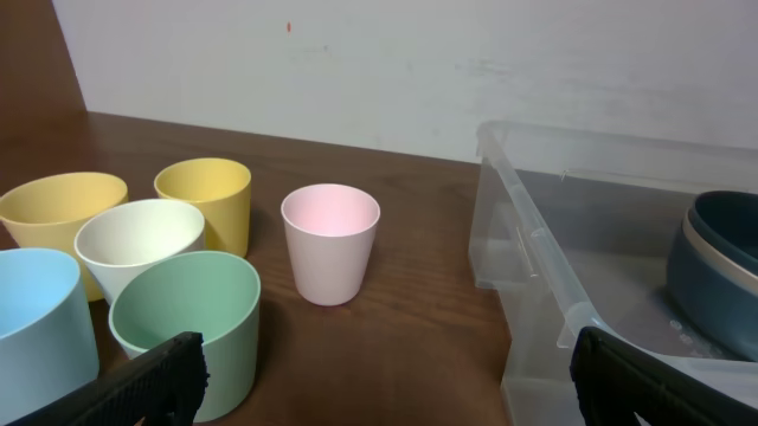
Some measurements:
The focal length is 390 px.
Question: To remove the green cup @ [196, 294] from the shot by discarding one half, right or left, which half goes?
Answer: left

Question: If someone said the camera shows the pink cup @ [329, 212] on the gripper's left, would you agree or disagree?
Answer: agree

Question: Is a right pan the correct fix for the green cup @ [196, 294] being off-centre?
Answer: no

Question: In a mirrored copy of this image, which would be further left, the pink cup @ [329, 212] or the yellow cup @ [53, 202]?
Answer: the pink cup

